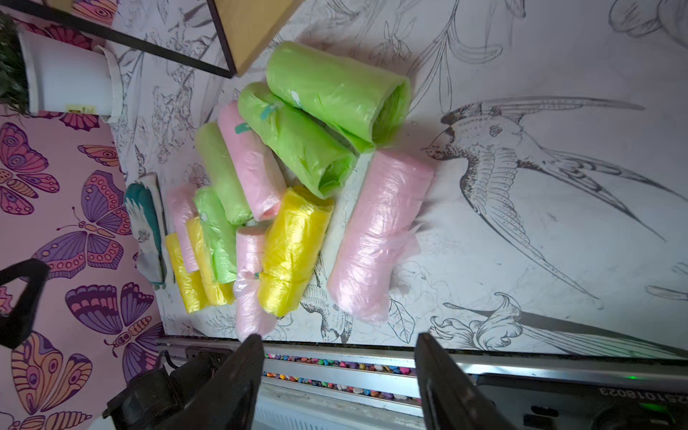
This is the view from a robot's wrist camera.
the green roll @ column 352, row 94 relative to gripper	right 1.0 centimetres; up 7.9 centimetres; forward 14.5 centimetres
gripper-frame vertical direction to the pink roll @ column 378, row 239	down
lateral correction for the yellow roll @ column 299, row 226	left
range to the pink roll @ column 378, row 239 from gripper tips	11.6 centimetres
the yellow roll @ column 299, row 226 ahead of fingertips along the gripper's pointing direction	15.7 centimetres
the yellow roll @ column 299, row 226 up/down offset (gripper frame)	down 3.9 centimetres
